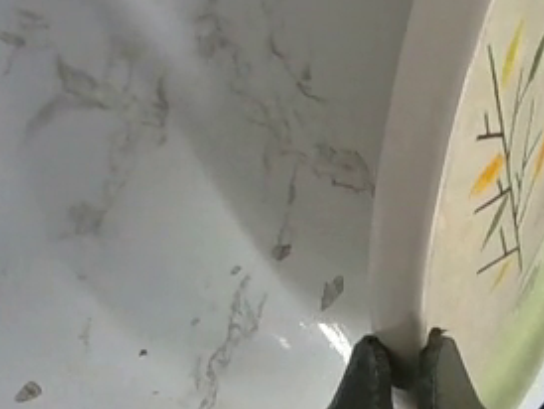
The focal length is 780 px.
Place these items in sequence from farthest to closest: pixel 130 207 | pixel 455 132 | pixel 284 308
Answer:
1. pixel 284 308
2. pixel 130 207
3. pixel 455 132

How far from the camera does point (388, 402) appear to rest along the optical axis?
4.15 inches

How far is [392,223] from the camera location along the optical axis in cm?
12.2

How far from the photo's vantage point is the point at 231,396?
0.721 feet

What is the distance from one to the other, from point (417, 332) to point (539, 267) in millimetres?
103

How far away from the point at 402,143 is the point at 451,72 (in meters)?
0.013

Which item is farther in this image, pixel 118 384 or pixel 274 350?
pixel 274 350

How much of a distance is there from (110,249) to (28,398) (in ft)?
0.125

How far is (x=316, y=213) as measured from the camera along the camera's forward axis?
218 mm

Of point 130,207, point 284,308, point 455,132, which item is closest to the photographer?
point 455,132

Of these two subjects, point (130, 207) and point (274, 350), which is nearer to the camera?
point (130, 207)

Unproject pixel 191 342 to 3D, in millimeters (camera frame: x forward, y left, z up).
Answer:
(207, 20, -36)

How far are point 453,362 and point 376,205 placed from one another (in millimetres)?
29

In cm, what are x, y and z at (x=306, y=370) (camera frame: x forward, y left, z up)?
(23.4, -1.1, -5.0)

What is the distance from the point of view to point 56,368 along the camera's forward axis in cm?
18.8

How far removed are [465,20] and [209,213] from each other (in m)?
0.103

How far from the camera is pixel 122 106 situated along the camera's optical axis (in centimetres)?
17.8

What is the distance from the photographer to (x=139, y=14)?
0.574 ft

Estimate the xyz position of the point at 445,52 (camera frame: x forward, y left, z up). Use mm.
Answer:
(112, -25, 22)

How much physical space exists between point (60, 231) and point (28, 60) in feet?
0.120

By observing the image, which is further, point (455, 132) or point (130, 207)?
point (130, 207)

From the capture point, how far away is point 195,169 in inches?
7.60

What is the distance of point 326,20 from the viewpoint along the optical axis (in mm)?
202
